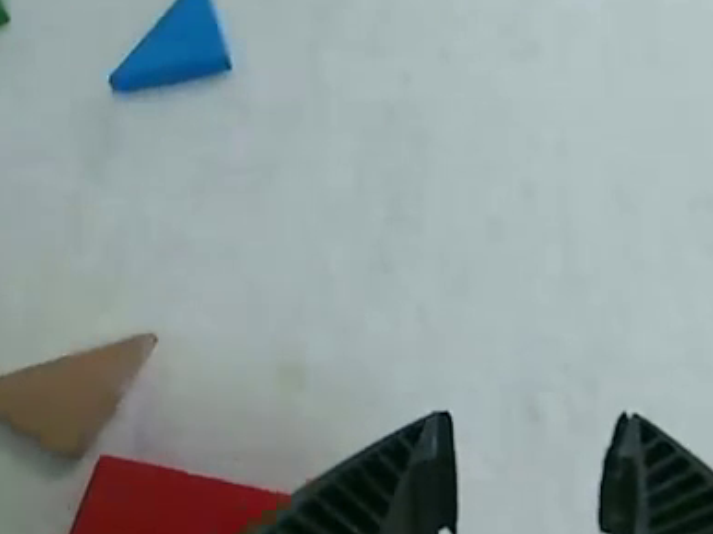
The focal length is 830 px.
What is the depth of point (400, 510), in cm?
11.0
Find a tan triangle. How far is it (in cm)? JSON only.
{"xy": [63, 400], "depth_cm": 21.5}
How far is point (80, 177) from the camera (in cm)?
24.3
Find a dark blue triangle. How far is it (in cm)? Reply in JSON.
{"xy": [181, 50], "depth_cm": 26.0}
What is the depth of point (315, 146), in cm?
25.1
